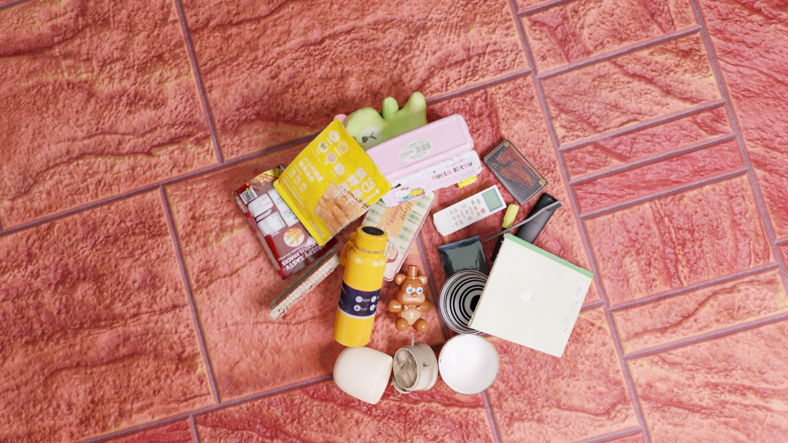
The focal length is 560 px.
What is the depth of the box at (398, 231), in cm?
114.2
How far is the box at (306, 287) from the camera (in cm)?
114.3
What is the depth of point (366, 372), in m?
1.07
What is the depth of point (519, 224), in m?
1.11
